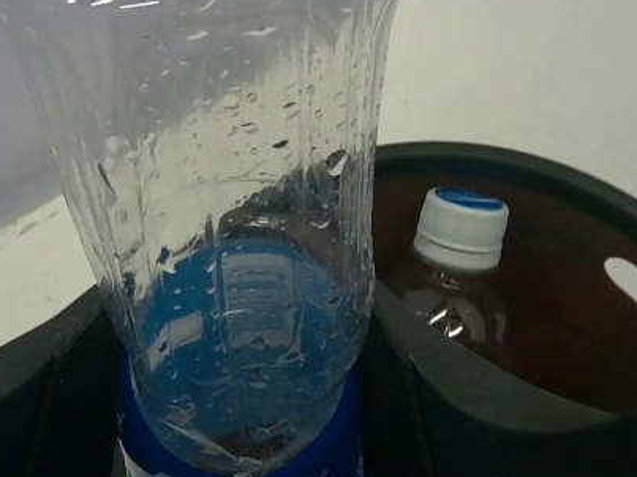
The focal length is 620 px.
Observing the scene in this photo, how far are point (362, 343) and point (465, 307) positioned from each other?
0.12 meters

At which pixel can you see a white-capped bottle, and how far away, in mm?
(460, 231), 218 mm

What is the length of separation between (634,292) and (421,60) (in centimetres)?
38.9

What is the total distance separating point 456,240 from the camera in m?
0.22

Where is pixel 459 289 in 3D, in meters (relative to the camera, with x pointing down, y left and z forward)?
(0.019, -0.051, 0.233)

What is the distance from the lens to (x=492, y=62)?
0.56 meters

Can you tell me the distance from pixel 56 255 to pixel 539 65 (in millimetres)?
456

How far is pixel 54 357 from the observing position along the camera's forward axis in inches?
3.51

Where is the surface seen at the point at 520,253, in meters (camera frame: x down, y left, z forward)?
(0.005, -0.077, 0.241)

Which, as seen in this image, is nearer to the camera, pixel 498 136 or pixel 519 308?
pixel 519 308

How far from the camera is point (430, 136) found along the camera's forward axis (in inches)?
20.74

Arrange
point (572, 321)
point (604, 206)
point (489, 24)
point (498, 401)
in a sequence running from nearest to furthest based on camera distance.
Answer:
point (498, 401) → point (604, 206) → point (572, 321) → point (489, 24)

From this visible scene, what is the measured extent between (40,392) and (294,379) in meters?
0.05

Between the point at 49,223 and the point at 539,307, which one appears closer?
the point at 539,307

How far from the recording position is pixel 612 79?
0.53m

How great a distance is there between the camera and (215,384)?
0.12 m

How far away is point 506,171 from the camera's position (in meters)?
0.21

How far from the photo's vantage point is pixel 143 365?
0.379ft
